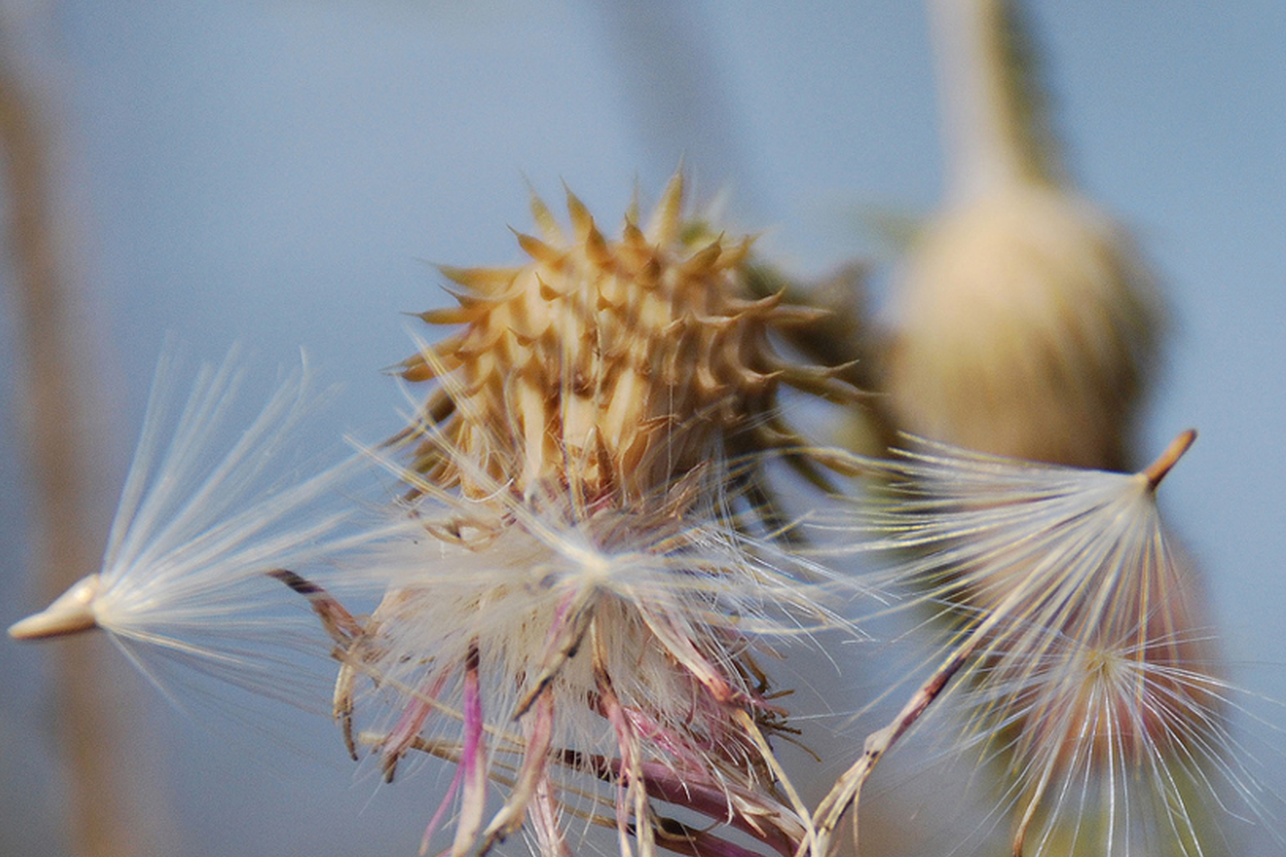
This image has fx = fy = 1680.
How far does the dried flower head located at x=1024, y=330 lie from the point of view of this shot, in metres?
0.078 metres
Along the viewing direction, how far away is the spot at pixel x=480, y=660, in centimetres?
5.7 centimetres
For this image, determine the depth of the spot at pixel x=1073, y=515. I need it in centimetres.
5.8 centimetres
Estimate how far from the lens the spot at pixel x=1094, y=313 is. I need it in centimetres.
7.9 centimetres
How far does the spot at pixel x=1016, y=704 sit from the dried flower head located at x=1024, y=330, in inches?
0.9 inches
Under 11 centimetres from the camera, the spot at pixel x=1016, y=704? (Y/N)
Y
